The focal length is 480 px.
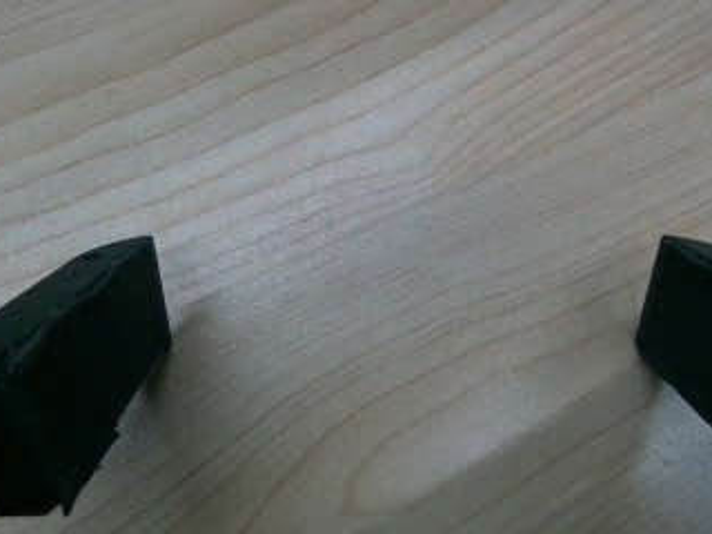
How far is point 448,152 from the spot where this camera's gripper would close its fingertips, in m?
0.030

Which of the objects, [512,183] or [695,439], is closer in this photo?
[695,439]

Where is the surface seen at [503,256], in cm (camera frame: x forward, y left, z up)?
(10.3, -3.2, 0.2)

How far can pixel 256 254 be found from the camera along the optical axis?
0.344 ft

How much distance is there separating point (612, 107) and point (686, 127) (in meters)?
0.018

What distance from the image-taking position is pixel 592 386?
0.303 ft

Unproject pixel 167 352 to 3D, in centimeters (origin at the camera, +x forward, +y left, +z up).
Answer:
(9.8, 3.8, -1.7)

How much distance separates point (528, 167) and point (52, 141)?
0.113 m

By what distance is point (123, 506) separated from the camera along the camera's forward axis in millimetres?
88

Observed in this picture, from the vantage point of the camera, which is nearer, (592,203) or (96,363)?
(96,363)

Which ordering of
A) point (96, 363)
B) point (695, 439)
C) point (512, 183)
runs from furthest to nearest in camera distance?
point (512, 183) > point (695, 439) > point (96, 363)

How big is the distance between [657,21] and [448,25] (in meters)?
0.057

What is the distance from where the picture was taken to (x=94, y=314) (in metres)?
0.067

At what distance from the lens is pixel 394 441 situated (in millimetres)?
90

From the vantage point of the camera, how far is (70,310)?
6.3cm

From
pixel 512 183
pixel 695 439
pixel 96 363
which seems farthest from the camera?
pixel 512 183

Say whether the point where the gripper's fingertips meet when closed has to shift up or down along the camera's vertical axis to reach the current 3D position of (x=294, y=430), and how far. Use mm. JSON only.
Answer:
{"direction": "down", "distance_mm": 29}

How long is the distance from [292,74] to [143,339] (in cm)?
7.6

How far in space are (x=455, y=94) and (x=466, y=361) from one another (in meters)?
0.066

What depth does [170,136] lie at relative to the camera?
4.57 inches

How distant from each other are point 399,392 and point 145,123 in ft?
0.285

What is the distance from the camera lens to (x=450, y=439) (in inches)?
3.54

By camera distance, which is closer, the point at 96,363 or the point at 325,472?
the point at 96,363

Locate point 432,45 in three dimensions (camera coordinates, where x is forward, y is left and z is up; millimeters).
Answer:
(125, -20, 58)

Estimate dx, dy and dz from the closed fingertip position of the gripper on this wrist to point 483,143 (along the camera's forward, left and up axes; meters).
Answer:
(0.002, -0.017, 0.031)

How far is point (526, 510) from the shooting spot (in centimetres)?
8.5

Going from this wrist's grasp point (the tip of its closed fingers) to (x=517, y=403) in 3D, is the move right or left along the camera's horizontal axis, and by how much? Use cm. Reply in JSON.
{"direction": "right", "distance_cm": 1.8}
